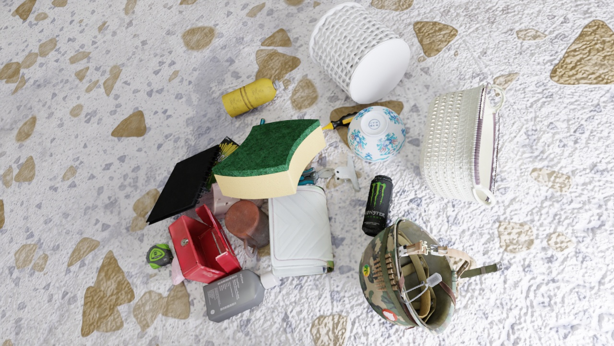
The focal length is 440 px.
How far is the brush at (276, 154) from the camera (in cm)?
106.4
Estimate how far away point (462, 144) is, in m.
0.86
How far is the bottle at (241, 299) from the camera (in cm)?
101.9
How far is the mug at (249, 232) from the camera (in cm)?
105.0
